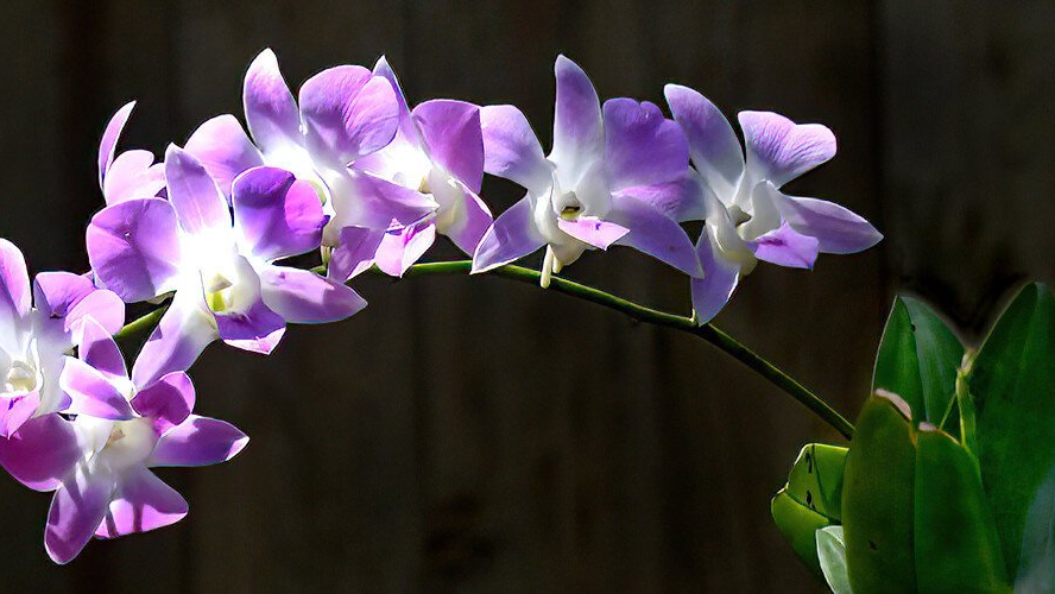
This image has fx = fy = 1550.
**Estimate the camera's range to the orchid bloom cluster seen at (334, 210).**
0.349 meters

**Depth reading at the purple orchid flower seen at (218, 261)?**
0.337 meters

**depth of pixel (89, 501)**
0.344 meters

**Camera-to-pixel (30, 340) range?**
0.333 meters

